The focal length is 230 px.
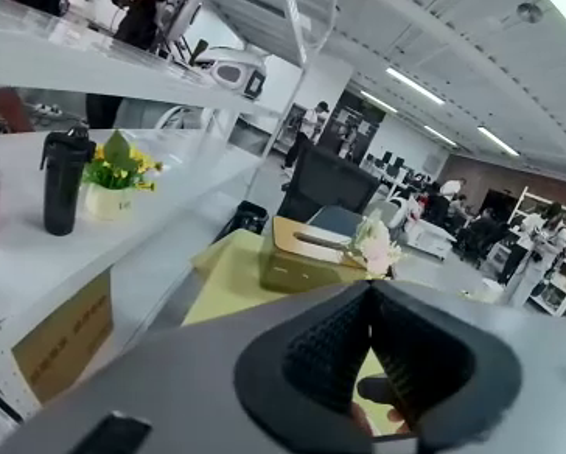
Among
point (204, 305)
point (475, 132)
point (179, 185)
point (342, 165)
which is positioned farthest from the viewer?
point (475, 132)

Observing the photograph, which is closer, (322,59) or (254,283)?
(254,283)

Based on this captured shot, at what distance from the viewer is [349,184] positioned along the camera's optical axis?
1.23m

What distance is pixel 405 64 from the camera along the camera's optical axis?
10.494ft

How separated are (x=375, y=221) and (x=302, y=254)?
15.9 cm

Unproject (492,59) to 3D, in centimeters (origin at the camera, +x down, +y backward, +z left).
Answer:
(-198.7, -160.4, -245.9)

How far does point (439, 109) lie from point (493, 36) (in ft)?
7.73

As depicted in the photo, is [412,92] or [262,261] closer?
[262,261]

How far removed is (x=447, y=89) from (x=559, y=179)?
303.7 cm

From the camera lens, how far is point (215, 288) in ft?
1.42

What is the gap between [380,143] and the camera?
168.03 inches

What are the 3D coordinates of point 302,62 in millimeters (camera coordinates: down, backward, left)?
(-1128, -1399, -71)

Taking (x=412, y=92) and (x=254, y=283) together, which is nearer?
(x=254, y=283)

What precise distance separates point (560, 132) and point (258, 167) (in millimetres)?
4424

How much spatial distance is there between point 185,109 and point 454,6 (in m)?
2.83

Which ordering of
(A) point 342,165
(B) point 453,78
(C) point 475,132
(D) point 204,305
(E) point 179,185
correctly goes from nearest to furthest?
(D) point 204,305
(E) point 179,185
(A) point 342,165
(B) point 453,78
(C) point 475,132

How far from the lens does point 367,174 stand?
1.16 metres

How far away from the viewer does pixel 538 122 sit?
180.5cm

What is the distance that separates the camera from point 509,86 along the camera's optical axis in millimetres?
1710

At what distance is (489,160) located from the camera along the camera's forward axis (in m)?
3.68

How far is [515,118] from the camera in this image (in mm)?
2360

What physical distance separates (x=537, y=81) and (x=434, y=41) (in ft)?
4.97

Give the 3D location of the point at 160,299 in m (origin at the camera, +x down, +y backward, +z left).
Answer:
(0.315, -1.040, 0.523)
